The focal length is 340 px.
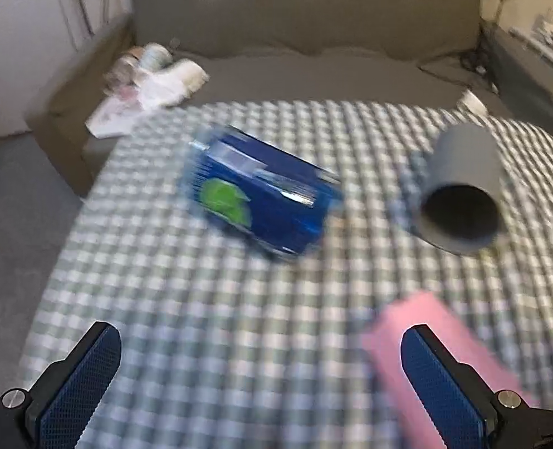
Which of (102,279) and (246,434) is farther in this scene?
(102,279)

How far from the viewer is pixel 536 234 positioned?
25.7 centimetres

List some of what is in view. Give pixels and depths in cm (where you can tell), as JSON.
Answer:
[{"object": "pink cup", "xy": [421, 403]}, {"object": "checked cloth", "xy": [216, 321], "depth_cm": 22.2}, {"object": "grey sofa", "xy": [301, 14], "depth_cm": 91.5}, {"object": "blue bottle", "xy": [262, 195], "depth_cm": 21.7}]

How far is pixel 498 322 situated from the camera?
0.681ft

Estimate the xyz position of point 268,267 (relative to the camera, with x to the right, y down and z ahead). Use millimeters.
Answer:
(-6, 31, 251)

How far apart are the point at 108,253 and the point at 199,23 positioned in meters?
0.957

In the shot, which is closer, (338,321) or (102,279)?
(338,321)

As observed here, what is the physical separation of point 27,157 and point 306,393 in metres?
1.649

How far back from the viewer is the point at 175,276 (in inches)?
9.69

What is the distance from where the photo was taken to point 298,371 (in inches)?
7.80

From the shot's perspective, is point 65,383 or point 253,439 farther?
point 253,439

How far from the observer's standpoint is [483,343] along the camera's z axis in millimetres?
198

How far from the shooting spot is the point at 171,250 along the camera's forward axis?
0.862 feet

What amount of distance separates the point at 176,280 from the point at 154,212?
0.078 meters

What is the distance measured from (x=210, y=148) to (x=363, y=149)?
0.168 m

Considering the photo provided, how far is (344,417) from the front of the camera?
0.177 metres

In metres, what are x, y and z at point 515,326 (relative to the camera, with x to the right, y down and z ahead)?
(0.177, 0.074, 0.199)

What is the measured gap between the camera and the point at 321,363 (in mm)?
201
